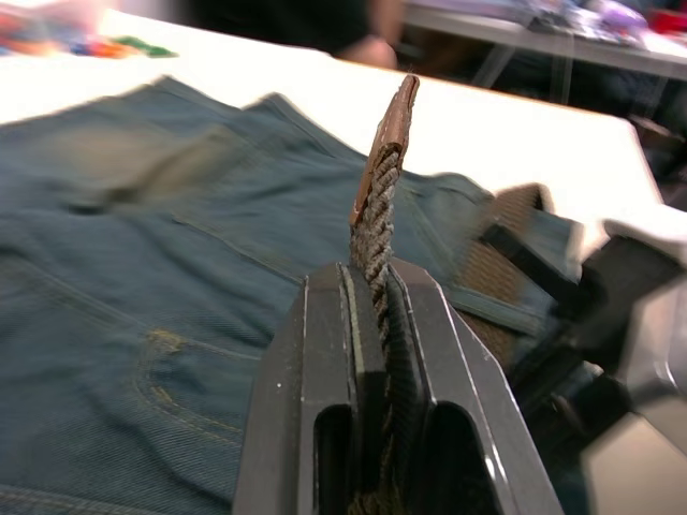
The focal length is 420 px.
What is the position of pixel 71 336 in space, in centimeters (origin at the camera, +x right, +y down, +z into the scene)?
(-12.8, 3.8, 20.0)

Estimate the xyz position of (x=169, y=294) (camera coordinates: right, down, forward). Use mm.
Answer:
(-93, 21, 228)

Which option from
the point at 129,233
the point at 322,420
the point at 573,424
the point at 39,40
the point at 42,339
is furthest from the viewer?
the point at 39,40

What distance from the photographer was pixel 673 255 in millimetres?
134

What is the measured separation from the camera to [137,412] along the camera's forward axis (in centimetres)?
18.0

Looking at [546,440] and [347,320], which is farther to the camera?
[546,440]

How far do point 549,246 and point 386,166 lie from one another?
22.5 cm

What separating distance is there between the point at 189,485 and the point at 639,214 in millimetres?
199

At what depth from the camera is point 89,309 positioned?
8.34 inches

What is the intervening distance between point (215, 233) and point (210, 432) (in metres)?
0.13

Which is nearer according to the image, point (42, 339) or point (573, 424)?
point (573, 424)

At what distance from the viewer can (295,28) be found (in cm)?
80.4

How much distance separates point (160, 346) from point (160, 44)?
540mm

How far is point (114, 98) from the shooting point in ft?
1.41

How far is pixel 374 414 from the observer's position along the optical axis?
0.204 feet

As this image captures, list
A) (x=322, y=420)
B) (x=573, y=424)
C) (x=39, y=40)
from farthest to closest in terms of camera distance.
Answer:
(x=39, y=40), (x=573, y=424), (x=322, y=420)

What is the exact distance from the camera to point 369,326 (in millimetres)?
68

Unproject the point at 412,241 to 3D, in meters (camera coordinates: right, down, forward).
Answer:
(0.049, -0.009, 0.292)

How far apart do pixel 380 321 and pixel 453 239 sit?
232 mm

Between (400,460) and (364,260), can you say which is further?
(364,260)

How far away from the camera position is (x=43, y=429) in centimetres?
17.0

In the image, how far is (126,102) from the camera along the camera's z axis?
42.0 centimetres

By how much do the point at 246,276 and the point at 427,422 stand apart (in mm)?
200
